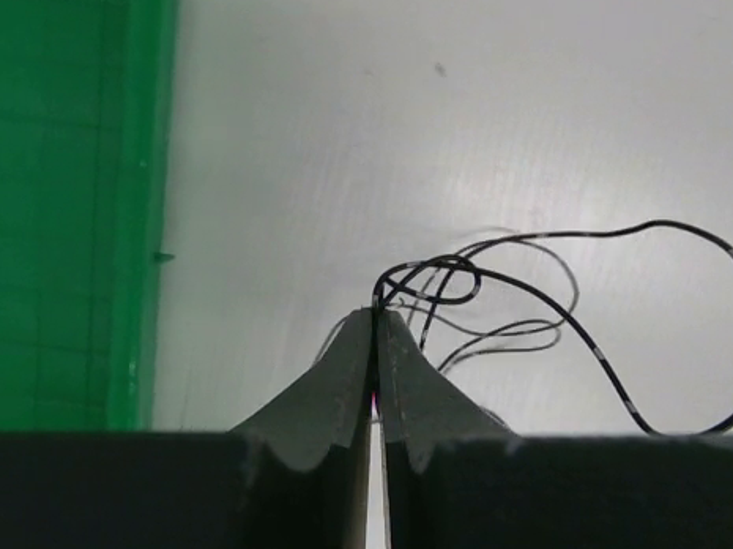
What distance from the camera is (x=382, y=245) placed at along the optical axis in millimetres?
298

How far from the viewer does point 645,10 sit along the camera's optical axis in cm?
27.2

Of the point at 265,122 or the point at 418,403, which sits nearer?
the point at 418,403

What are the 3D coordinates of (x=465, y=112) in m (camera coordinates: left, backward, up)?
(-0.046, -0.284, 0.075)

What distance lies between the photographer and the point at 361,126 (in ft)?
0.94

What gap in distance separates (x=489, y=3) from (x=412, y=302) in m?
0.14

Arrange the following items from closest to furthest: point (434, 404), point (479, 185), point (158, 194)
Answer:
point (434, 404) < point (158, 194) < point (479, 185)

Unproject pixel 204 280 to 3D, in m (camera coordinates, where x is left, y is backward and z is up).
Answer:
(0.080, -0.306, -0.003)

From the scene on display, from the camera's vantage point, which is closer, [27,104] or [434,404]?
[434,404]

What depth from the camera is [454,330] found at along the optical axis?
1.003 ft

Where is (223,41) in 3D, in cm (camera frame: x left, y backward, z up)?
(6.6, -28.2, 10.7)

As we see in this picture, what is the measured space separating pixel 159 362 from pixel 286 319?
6.8 cm

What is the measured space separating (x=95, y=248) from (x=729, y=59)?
0.31m

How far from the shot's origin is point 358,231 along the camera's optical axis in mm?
298

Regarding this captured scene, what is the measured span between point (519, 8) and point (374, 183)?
4.07 inches

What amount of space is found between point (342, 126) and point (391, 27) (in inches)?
1.97

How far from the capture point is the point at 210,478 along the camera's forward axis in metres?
0.03

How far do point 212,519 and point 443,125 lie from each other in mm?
271

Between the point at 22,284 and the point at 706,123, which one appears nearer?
the point at 706,123

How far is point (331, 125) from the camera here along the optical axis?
28.8cm

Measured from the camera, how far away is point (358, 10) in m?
0.28

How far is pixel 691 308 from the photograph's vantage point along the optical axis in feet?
0.98

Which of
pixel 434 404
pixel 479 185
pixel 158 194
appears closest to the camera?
pixel 434 404
